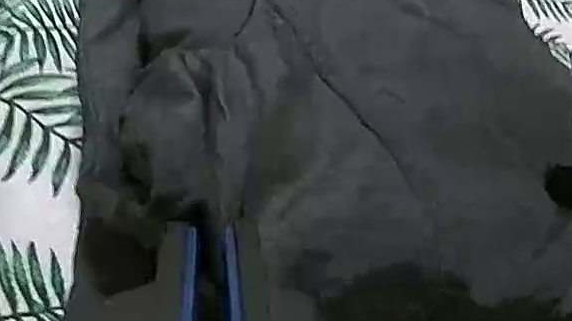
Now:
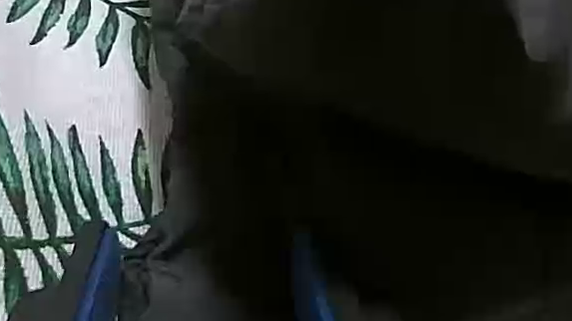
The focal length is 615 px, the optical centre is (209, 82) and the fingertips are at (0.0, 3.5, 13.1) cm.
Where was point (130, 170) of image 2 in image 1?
[71, 269]
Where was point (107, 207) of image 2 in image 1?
[53, 295]
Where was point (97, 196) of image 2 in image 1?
[47, 288]
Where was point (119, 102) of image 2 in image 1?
[66, 223]
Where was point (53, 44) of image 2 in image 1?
[20, 179]
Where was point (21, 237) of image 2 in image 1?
out of view
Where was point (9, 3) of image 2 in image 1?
out of view
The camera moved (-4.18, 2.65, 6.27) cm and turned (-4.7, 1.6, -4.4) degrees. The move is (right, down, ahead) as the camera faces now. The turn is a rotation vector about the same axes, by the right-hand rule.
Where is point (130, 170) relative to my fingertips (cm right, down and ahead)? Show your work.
In image 1: (71, 269)
Lens distortion: too large to triangulate
Depth by eye ≈ 14.8 cm
Right of the camera = (x − centre x) × depth ÷ focal length = (130 − 209) × 14.8 ÷ 615 = -1.9 cm
Down from the camera = (y − centre y) × depth ÷ focal length = (170 − 82) × 14.8 ÷ 615 = 2.1 cm
From the fingertips = (right, down, depth) − fingertips = (-1.9, 2.1, 14.8) − (0.0, 3.5, 13.1) = (-1.9, -1.4, 1.7) cm
Between the fingers? no
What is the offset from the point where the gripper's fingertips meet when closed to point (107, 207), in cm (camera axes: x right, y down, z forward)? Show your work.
In image 1: (53, 295)
Lens distortion: too large to triangulate
Depth by eye ≈ 13.5 cm
Right of the camera = (x − centre x) × depth ÷ focal length = (107 − 209) × 13.5 ÷ 615 = -2.2 cm
Down from the camera = (y − centre y) × depth ÷ focal length = (207 − 82) × 13.5 ÷ 615 = 2.7 cm
From the fingertips = (right, down, depth) − fingertips = (-2.2, 2.7, 13.5) − (0.0, 3.5, 13.1) = (-2.2, -0.8, 0.4) cm
Between the fingers? maybe
